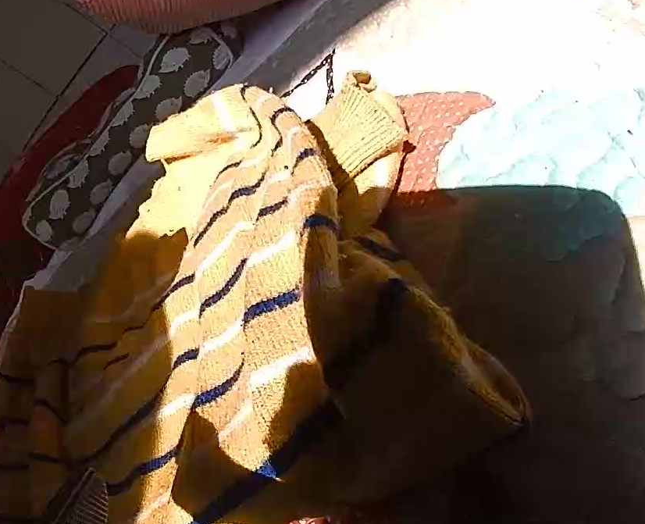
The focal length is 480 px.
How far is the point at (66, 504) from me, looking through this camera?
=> approx. 8.5 centimetres
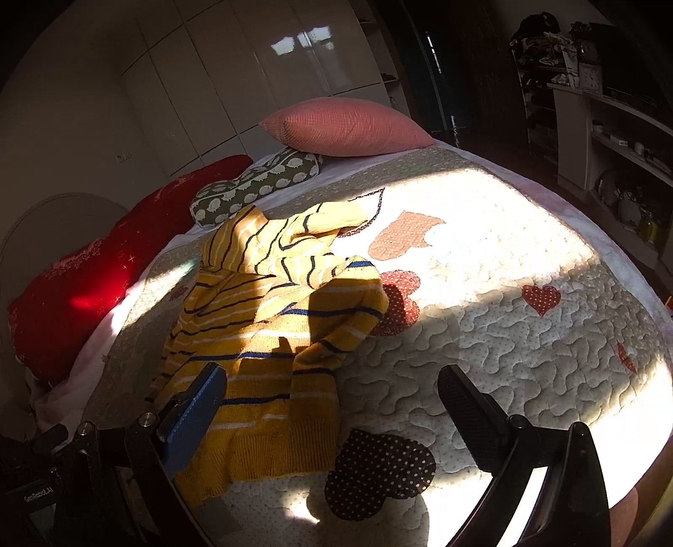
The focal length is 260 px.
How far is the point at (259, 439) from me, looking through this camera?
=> approx. 17.0 centimetres
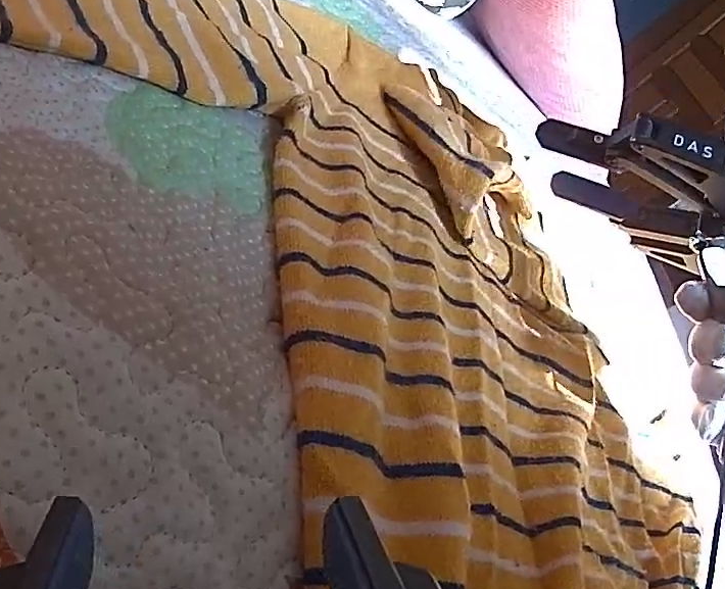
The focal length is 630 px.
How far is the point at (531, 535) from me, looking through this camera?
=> approx. 25.3 centimetres
